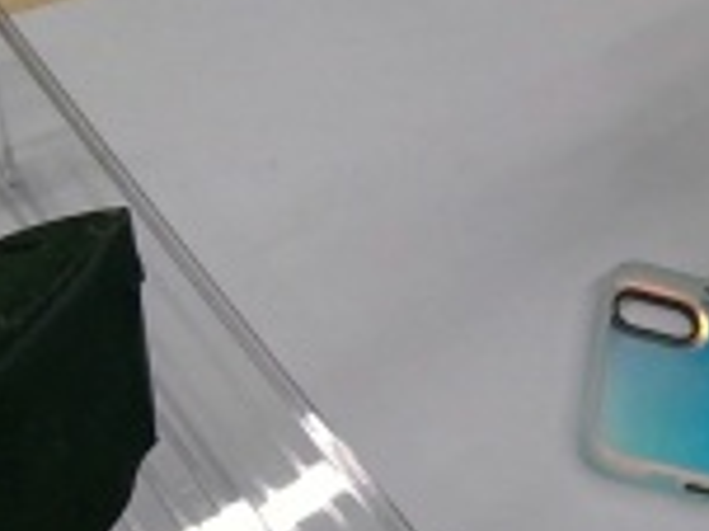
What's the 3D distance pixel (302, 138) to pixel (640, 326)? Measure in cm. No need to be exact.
13 centimeters

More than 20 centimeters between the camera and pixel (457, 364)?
yes

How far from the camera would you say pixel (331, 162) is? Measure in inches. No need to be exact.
14 inches

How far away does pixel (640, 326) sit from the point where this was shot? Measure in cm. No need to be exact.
32 centimeters

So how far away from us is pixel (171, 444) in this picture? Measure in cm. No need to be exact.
28 centimeters

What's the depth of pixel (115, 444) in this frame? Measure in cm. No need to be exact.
9 centimeters

